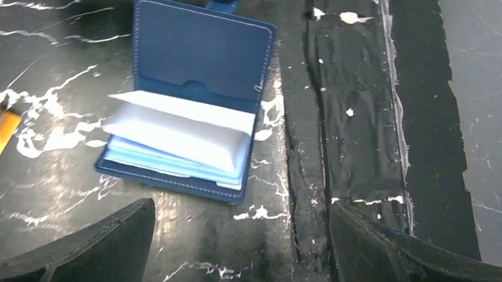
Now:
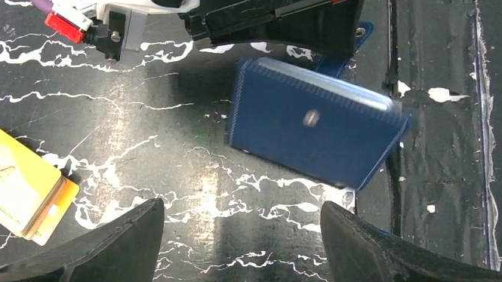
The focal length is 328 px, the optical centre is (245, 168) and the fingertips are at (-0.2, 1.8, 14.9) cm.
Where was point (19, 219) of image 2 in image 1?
out of view
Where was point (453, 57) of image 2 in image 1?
out of view
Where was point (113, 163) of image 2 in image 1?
[54, 94]
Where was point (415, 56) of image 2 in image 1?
out of view
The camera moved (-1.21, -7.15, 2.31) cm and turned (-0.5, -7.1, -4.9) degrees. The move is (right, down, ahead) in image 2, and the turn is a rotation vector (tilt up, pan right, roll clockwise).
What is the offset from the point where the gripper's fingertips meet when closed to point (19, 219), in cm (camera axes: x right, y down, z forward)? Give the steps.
Match in image 1: out of view, so can't triangulate
Estimated depth ≈ 24.2 cm
Right of the camera ≈ -17.0 cm
Down from the camera ≈ 3.8 cm
Offset = (right, down, depth) - fingertips = (-17.0, 3.8, 24.2) - (-0.2, 1.8, 14.9) = (-16.8, 2.0, 9.3) cm
Between the fingers? no
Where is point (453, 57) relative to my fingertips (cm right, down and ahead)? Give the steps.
Match in image 1: out of view, so can't triangulate
Estimated depth ≈ 26.2 cm
Right of the camera ≈ 16.9 cm
Down from the camera ≈ -9.0 cm
Offset = (right, down, depth) - fingertips = (16.9, -9.0, 26.2) - (-0.2, 1.8, 14.9) = (17.1, -10.8, 11.3) cm
Between the fingers? no
